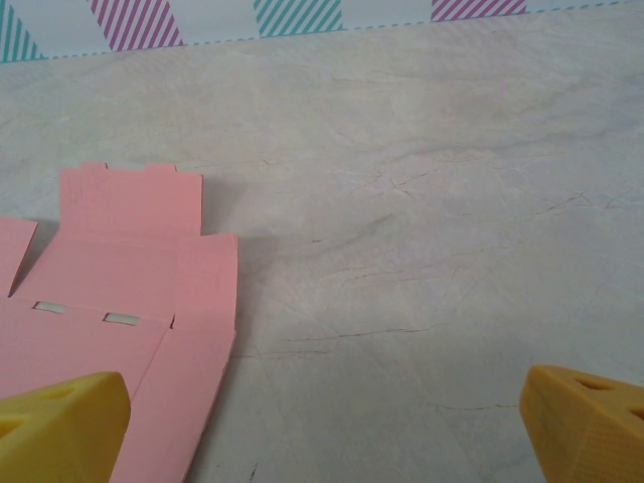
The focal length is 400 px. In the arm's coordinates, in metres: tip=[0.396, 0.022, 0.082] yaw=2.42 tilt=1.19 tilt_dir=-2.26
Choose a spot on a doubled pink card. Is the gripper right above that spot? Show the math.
Doubled pink card: pixel (128, 294)
Where the gripper would land: (343, 463)
Error right in the picture: about -0.109 m
Error up in the picture: about 0.083 m
Picture right, in the arm's axes = (cos(yaw), sin(yaw)) = (cos(2.42), sin(2.42)) = (-0.751, 0.661)
Picture up, in the arm's axes = (-sin(yaw), cos(yaw)) = (-0.661, -0.751)
Move = error right * picture right + error up * picture up = -0.109 * (-0.751, 0.661) + 0.083 * (-0.661, -0.751) = (0.027, -0.134) m
Goal = tip + move = (0.396, 0.022) + (0.027, -0.134) = (0.423, -0.112) m
Length of the move = sqrt(0.027^2 + (-0.134)^2) = 0.137 m
Lined up (within 0.02 m)? 0.137 >= 0.02, so no
